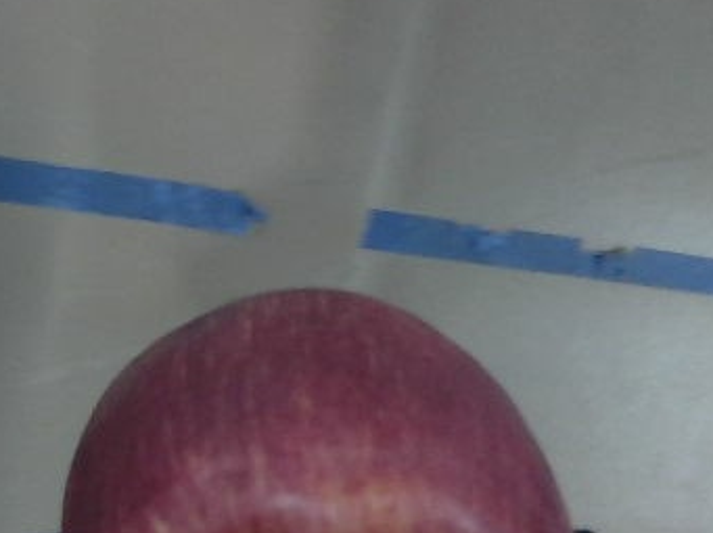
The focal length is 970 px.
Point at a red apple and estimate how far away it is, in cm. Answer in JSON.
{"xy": [316, 527], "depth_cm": 11.0}
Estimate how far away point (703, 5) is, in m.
0.241
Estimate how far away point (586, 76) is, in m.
0.238
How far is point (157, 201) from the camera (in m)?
0.220
